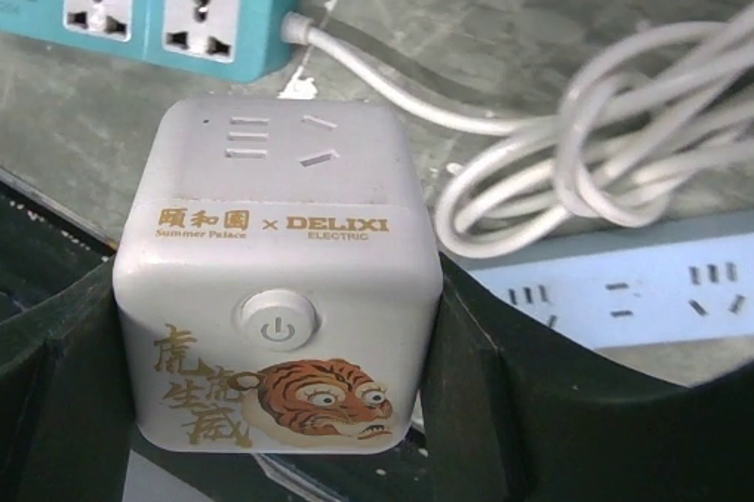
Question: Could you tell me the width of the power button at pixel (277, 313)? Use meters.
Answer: My estimate is 0.012 m.

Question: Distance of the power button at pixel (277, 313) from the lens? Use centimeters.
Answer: That's 10.5 cm.

